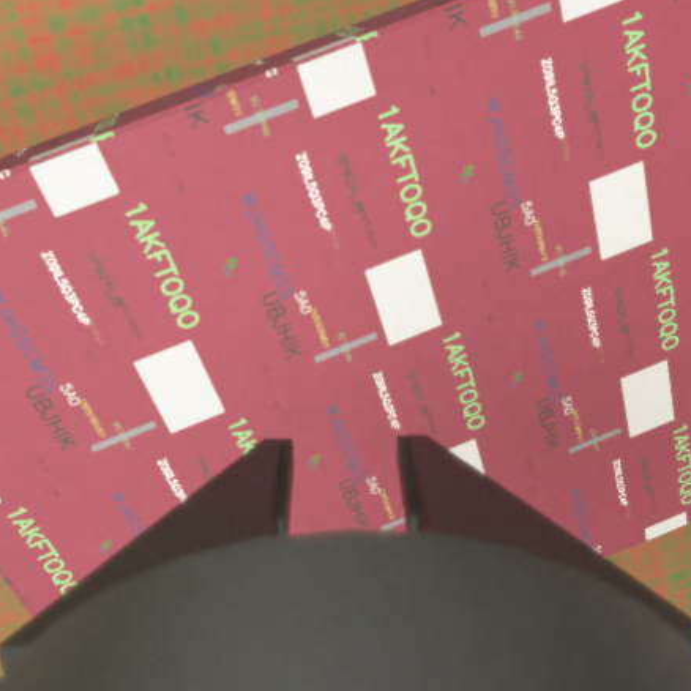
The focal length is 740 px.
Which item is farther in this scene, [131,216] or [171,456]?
[171,456]

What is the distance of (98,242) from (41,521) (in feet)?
0.243

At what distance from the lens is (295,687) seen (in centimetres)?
4.0

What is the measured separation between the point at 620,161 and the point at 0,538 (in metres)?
0.177

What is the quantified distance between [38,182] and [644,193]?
5.49 inches

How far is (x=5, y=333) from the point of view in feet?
0.527

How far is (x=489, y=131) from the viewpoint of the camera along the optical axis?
166 millimetres

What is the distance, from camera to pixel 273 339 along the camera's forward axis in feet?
0.576

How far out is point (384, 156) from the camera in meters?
0.163

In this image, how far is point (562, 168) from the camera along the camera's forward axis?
174 mm

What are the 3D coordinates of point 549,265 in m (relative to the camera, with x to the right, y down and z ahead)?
(0.051, -0.020, 0.184)

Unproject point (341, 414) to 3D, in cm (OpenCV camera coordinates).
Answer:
(-0.1, 1.8, 18.8)

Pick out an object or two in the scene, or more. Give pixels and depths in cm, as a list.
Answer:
- book (382, 267): 17.4 cm

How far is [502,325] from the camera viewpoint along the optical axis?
0.617ft

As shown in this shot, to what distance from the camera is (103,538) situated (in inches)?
7.41

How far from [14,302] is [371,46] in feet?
0.306
